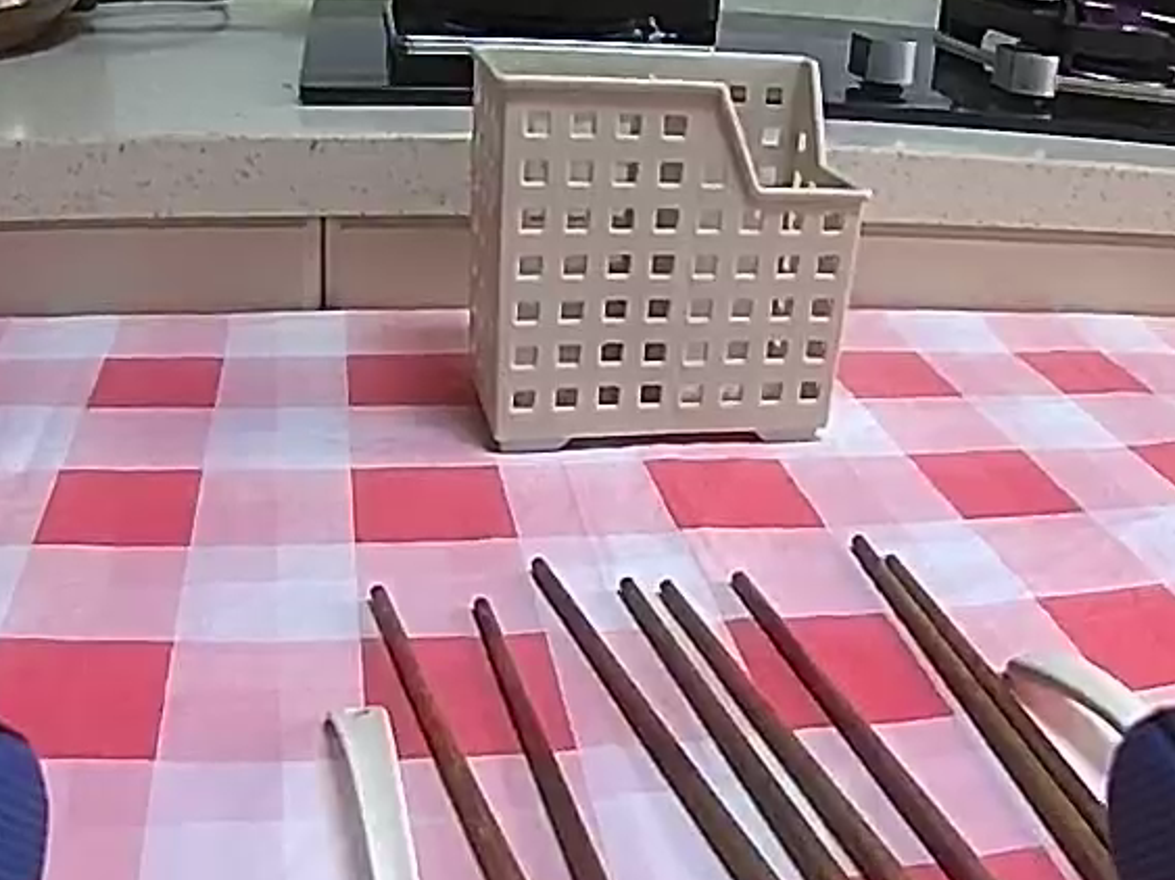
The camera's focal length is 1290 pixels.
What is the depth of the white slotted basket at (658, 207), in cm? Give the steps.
Actual size ≈ 14.8 cm
Opposite edges: (472, 248), (854, 248)
Apparent size = 854 − 472 = 382 px
Distance from the camera = focal length × actual size ÷ apparent size = 1290 × 14.8 ÷ 382 = 50.0 cm
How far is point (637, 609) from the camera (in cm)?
39.5
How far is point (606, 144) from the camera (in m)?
0.458
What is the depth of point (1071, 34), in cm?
86.2
